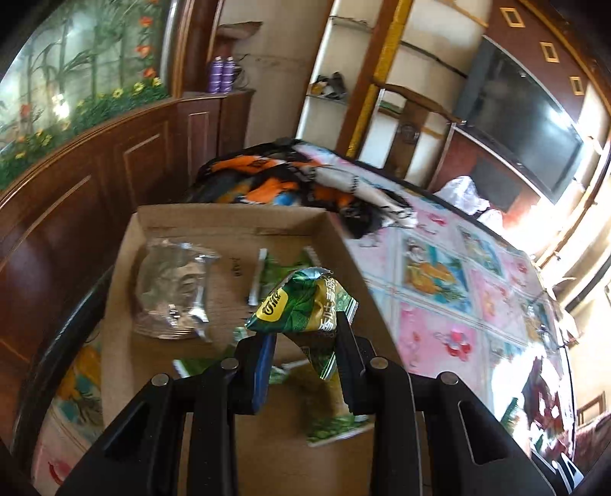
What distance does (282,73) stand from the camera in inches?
45.02

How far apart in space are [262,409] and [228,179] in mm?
309

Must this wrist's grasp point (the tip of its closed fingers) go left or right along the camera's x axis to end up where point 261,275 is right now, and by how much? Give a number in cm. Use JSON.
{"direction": "left", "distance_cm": 3.7}

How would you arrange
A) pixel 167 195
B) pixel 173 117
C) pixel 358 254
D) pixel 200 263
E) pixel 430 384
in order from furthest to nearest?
pixel 167 195 > pixel 173 117 > pixel 358 254 > pixel 200 263 > pixel 430 384

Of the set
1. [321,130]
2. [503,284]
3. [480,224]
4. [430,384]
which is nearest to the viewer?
[430,384]

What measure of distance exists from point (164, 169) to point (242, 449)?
1.233m

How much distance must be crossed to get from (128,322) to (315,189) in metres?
0.304

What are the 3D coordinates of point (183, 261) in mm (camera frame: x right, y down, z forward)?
(-100, 3, 177)

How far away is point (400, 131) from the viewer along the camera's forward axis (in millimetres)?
852

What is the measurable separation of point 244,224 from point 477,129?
1493 millimetres

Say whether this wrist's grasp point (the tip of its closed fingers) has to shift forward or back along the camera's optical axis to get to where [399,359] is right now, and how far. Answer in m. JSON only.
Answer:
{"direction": "forward", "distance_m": 0.028}

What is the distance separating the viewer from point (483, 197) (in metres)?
1.312

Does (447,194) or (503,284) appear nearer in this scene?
(503,284)

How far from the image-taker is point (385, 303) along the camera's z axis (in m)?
0.246

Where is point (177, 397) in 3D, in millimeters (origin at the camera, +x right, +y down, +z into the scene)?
(-45, 50, 63)

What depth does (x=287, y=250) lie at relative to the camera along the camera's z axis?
249 millimetres

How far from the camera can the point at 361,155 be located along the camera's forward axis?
52.33 inches

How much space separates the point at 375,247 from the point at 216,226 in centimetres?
20.5

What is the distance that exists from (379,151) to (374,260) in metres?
1.296

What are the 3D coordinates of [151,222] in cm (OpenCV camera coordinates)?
(-15.2, -3.4, 19.5)

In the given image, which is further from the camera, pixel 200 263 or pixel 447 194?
pixel 447 194

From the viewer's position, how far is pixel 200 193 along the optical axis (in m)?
0.301

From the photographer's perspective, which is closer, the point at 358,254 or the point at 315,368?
the point at 315,368

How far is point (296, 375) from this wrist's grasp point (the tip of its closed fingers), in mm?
54

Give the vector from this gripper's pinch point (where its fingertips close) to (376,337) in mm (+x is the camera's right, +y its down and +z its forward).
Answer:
(61, 33, 52)

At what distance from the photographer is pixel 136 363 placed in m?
0.131

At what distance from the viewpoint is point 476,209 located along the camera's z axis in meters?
1.135
